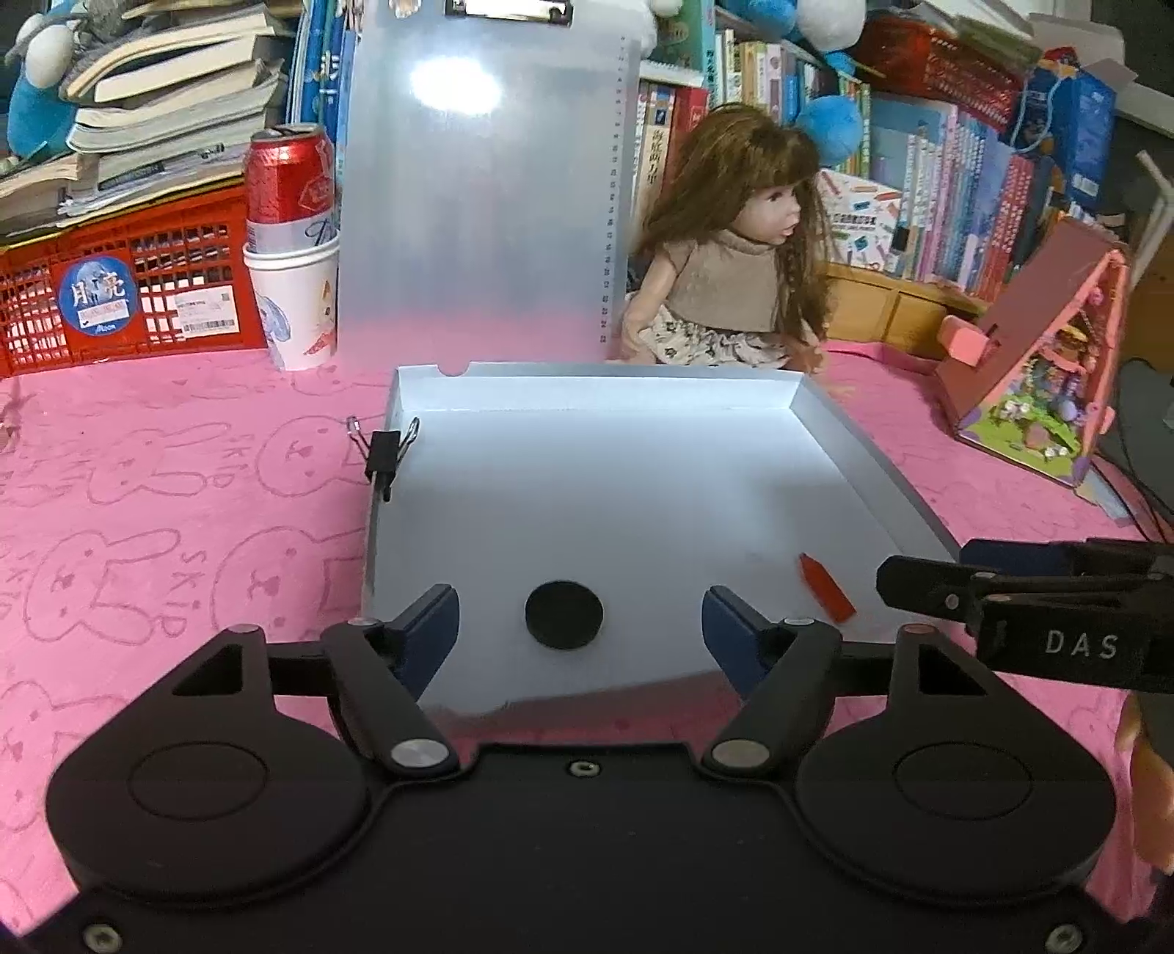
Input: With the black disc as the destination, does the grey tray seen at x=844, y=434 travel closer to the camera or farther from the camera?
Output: Closer.
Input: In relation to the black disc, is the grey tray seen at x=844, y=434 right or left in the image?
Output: Right.
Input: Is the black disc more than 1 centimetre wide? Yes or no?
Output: Yes.
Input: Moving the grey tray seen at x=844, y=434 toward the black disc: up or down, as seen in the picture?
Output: Down.
